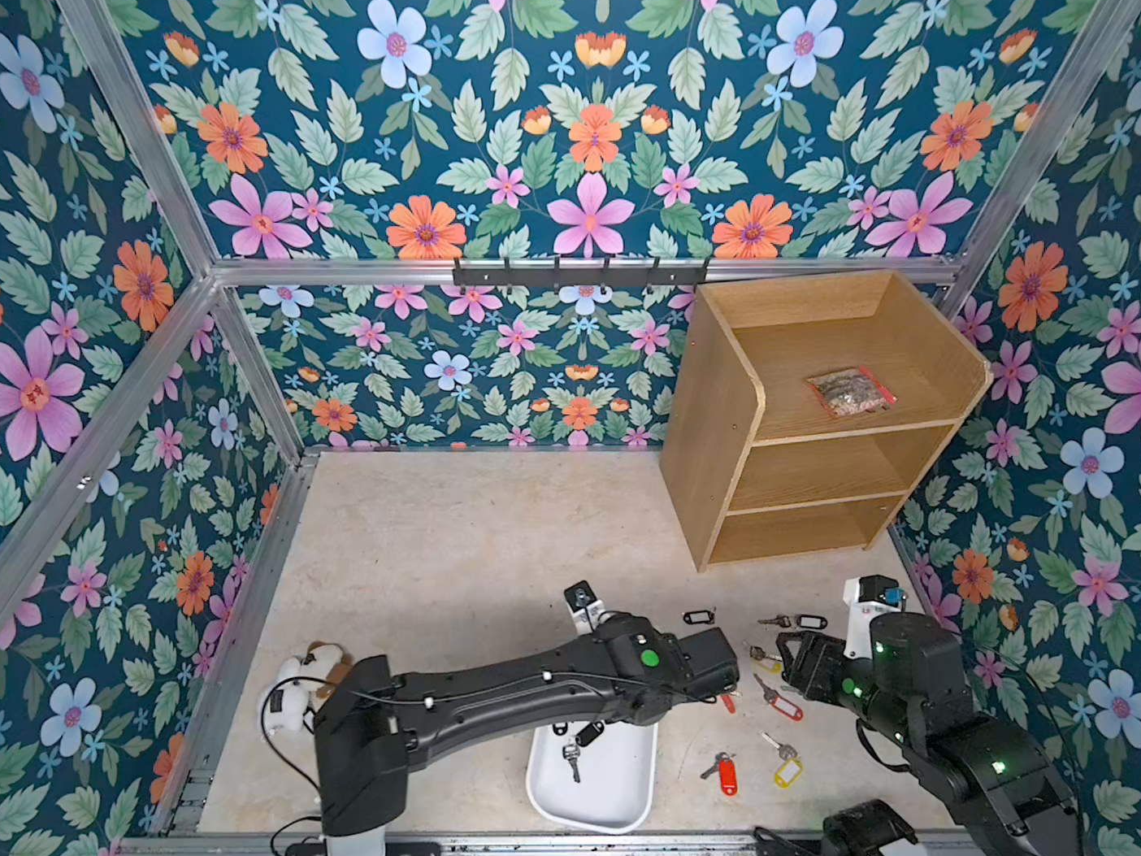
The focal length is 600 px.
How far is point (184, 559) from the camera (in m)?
0.926
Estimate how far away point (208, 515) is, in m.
0.994
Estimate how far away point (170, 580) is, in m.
0.896
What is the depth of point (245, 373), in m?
1.083
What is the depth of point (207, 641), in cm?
98.3
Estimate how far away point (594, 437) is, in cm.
124.7
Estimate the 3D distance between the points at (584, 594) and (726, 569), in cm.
46.6
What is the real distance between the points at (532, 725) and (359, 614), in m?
0.588
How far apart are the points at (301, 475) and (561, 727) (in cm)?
73.8
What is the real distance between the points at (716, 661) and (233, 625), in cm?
85.4
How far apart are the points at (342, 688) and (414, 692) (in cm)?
6.3
